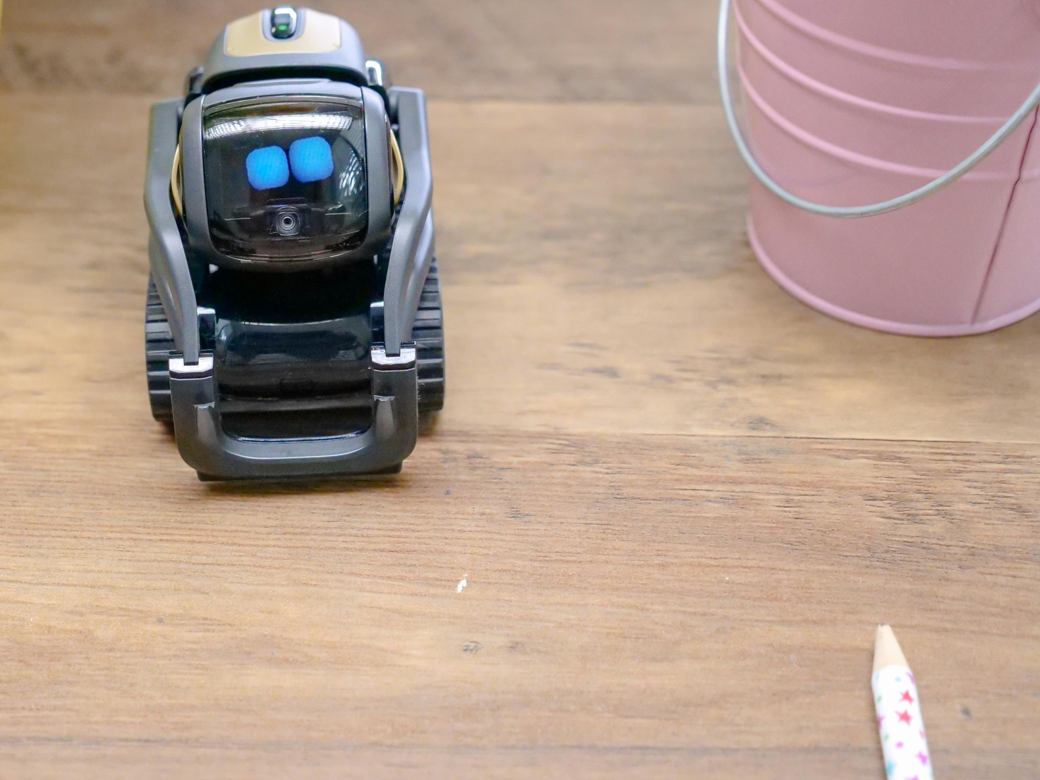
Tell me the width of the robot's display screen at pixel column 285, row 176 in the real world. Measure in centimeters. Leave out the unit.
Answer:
3.4
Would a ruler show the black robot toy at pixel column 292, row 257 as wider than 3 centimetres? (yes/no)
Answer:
Yes.
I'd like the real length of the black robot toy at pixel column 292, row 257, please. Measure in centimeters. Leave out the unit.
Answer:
9.8
